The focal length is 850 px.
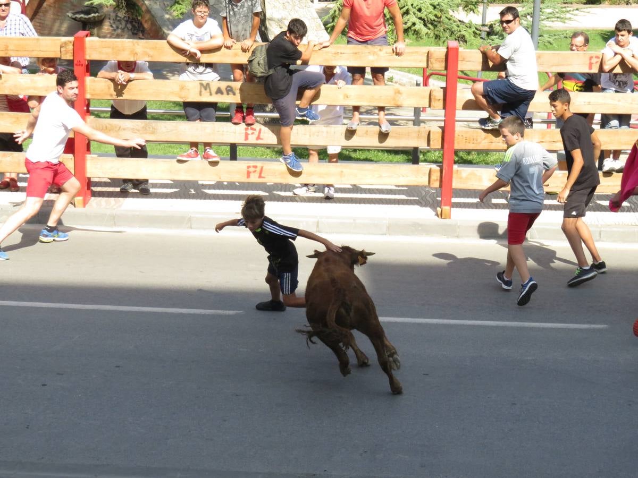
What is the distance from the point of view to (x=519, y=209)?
778 centimetres

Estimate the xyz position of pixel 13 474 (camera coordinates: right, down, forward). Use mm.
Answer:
(-1643, 1266, 4551)

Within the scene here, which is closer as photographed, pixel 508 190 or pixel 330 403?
pixel 330 403

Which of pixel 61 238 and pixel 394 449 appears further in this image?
pixel 61 238

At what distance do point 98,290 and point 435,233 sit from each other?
4.26 metres

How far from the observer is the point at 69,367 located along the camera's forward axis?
6.07 m

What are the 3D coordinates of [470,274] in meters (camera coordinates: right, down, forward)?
(1.55, 0.36, 8.67)

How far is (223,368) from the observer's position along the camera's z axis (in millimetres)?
6152

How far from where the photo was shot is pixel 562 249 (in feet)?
31.9

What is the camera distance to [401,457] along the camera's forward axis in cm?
485

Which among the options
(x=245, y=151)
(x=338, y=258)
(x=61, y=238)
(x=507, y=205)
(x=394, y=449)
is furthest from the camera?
(x=245, y=151)

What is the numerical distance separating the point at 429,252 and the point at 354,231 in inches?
43.6

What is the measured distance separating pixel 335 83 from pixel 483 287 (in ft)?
13.3

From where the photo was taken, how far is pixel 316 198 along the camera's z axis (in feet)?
37.8

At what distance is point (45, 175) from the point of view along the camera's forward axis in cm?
921

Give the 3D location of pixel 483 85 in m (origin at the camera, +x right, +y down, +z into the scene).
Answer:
(2.00, -1.87, 10.30)

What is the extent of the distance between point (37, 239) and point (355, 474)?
20.6 ft

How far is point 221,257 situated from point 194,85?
270 centimetres

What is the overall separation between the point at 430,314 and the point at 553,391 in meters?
1.77

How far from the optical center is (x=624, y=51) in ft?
33.6

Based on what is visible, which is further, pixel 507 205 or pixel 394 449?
pixel 507 205

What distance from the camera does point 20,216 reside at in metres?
8.91

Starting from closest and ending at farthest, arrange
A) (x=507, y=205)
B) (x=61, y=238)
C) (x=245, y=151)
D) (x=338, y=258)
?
1. (x=338, y=258)
2. (x=61, y=238)
3. (x=507, y=205)
4. (x=245, y=151)
